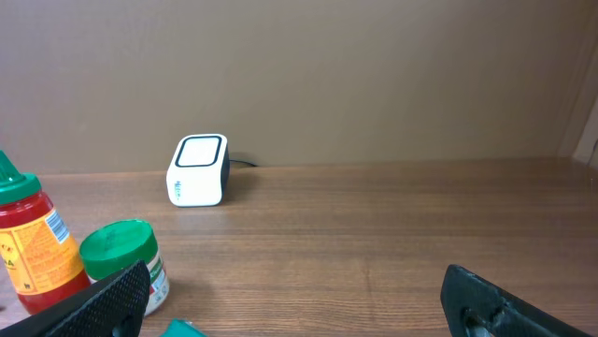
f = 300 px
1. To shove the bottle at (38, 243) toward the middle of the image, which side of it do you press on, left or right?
Left.
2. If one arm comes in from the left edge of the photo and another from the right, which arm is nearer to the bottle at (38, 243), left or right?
Left.
